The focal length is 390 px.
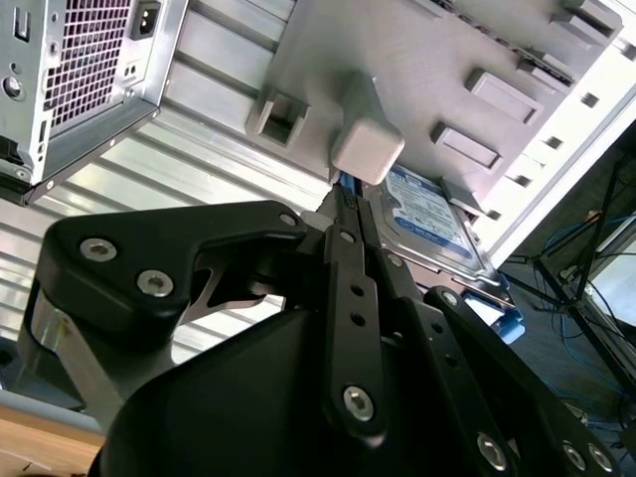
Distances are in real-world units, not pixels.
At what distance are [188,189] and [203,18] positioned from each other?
147mm

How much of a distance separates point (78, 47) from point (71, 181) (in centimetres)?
20.9

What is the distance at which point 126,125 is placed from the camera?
0.27 m

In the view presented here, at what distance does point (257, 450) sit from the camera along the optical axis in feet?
0.19

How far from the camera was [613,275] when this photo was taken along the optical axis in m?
1.22

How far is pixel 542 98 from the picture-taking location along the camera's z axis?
1.002 ft

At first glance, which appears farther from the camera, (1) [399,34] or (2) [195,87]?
(2) [195,87]

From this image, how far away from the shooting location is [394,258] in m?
0.12

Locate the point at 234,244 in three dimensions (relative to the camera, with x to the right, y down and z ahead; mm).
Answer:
(-20, 2, 96)

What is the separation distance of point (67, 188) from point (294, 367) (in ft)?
1.28

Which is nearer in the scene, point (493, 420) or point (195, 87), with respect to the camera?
point (493, 420)

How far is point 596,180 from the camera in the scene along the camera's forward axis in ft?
3.91

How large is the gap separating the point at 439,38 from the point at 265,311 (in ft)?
1.06

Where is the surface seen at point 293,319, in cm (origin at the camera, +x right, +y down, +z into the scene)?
(-0.5, 1.8, 8.6)

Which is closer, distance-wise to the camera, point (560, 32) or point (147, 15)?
point (147, 15)

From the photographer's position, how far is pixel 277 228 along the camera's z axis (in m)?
0.11

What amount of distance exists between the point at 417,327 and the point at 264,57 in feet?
0.91

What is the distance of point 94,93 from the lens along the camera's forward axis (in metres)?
0.24

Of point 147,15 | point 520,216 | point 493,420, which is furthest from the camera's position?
point 520,216

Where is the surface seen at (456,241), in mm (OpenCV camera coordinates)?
(92, 4, 257)

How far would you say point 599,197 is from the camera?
1.22m

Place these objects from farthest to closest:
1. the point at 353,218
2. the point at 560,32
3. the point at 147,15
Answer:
the point at 560,32 > the point at 147,15 > the point at 353,218

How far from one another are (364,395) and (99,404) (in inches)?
1.81
